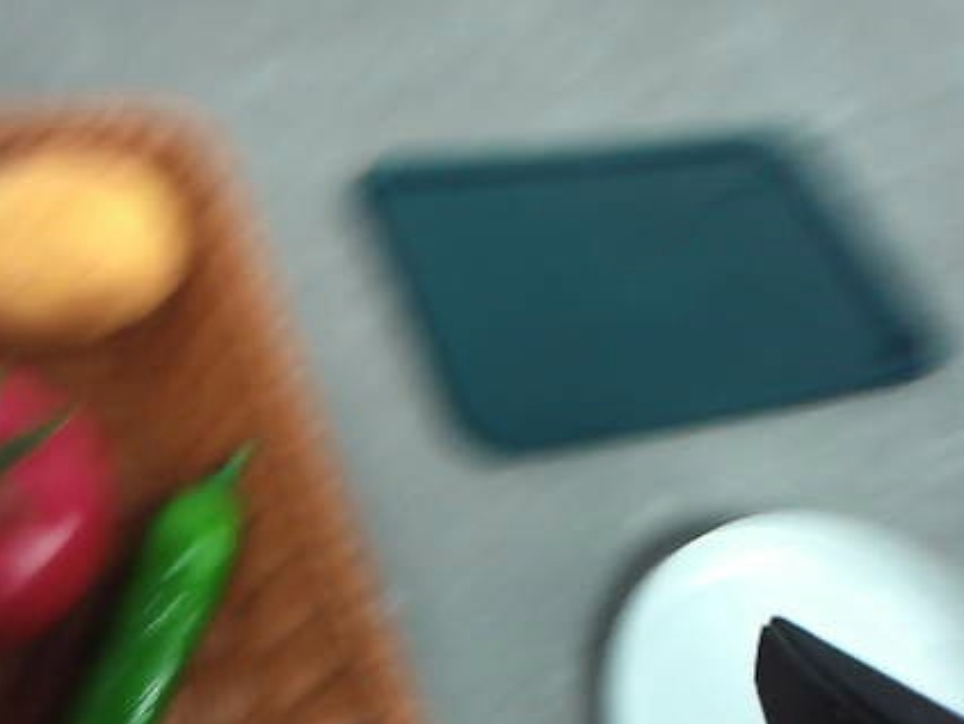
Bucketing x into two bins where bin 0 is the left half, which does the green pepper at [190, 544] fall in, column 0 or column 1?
column 0
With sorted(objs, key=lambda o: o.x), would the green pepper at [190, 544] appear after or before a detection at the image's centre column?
before
